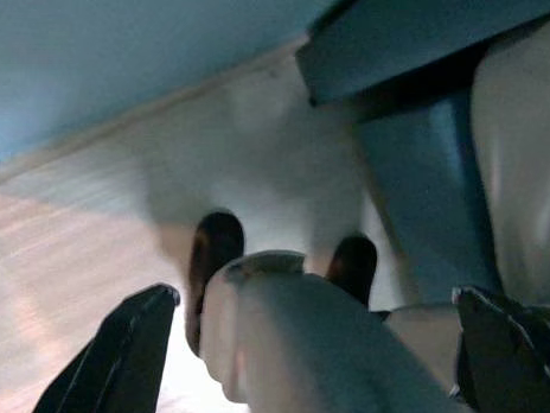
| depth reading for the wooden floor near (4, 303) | 619 mm. |
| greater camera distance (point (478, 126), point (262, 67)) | Point (262, 67). |
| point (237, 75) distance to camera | 639 mm. |
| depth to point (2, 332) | 623 mm. |
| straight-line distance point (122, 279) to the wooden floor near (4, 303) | 149 mm. |
